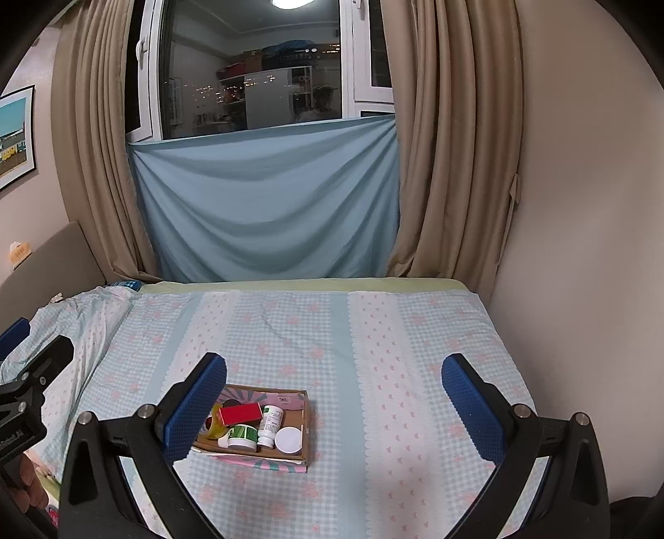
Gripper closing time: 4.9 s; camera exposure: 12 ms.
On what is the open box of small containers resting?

The open box is resting on the bed.

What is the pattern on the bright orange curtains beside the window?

The curtains beside the window are not bright orange; they are plain beige-brown.

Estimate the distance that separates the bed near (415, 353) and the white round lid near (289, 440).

around 43.7 cm

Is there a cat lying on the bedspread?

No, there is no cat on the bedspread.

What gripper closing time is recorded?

4.9 s

